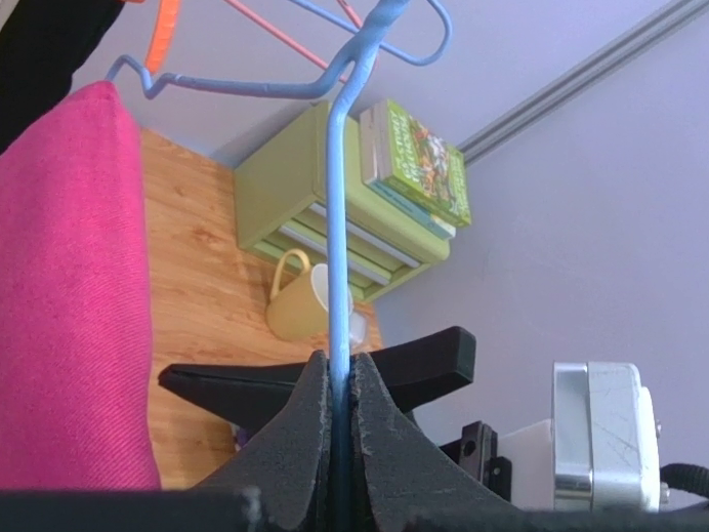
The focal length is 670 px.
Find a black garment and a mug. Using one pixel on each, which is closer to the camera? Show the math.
Black garment: pixel (63, 15), depth ~ 43.6 cm
Mug: pixel (299, 302), depth ~ 89.0 cm
Depths: 43.6 < 89.0
Closer to the camera: black garment
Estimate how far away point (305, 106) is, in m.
0.969
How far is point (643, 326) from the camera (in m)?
0.901
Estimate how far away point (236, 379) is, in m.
0.258
